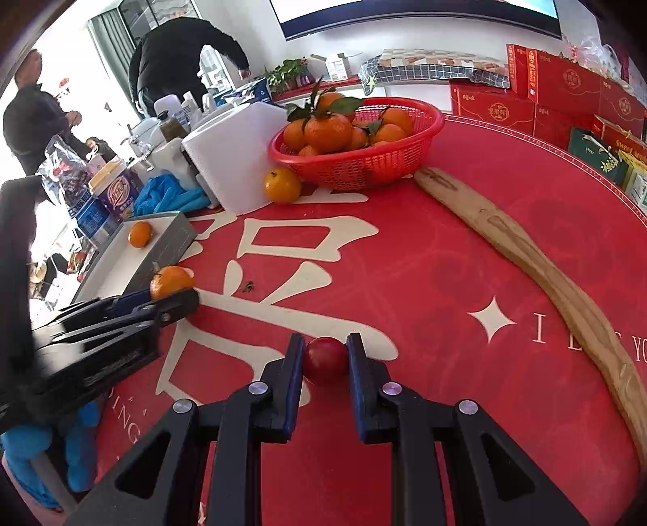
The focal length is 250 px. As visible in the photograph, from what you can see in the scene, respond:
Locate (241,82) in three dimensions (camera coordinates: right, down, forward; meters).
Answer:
(-0.658, -1.522, 1.433)

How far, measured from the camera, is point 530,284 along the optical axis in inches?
4.57

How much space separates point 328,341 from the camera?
110 millimetres

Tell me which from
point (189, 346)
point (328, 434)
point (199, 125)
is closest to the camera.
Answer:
point (328, 434)

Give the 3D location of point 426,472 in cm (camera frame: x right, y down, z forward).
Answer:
(2.3, 4.5, 4.1)

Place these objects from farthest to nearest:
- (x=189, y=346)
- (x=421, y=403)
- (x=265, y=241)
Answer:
(x=265, y=241), (x=189, y=346), (x=421, y=403)

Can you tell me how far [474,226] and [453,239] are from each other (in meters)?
0.02

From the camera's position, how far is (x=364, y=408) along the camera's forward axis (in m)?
0.07

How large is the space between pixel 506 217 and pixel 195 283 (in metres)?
0.26

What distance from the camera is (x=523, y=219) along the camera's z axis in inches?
5.68

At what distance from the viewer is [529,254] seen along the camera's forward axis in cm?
11.8

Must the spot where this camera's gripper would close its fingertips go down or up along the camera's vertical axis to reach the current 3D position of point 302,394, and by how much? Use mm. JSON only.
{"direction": "down", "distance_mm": 26}

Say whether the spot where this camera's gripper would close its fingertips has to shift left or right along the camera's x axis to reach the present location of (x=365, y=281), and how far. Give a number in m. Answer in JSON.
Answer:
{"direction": "right", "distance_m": 0.024}

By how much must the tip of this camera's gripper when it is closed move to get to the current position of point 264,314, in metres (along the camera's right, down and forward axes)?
(-0.041, -0.012, 0.032)

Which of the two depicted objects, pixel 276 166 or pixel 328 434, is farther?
pixel 276 166

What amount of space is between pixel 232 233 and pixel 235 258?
39mm

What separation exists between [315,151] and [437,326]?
177 millimetres

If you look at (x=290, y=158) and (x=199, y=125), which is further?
(x=199, y=125)

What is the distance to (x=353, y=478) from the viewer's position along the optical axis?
8.9cm

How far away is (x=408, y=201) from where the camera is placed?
7.37 inches

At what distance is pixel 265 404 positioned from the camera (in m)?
0.07

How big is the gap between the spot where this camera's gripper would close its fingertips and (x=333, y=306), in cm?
2.9

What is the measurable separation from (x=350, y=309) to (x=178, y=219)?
20.6 centimetres

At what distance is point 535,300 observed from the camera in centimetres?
10.9

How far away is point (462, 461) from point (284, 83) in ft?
6.63

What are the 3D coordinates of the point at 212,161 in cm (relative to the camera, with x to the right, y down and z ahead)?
(-10.5, -10.7, 19.7)

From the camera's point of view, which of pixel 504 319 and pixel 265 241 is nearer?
pixel 504 319
